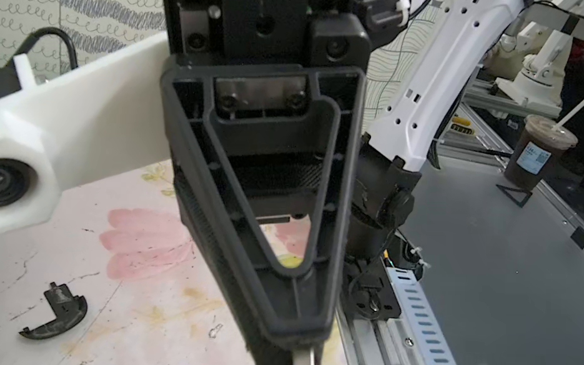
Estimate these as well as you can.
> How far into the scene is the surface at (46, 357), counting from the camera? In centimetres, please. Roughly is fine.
35cm.
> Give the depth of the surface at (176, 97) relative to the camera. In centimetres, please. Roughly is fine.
12cm.
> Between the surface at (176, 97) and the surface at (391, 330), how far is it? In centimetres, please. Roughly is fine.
42cm.
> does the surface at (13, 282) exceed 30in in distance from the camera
No.
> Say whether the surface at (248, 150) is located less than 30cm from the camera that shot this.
Yes.
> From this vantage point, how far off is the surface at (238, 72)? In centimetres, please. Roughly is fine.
13cm.
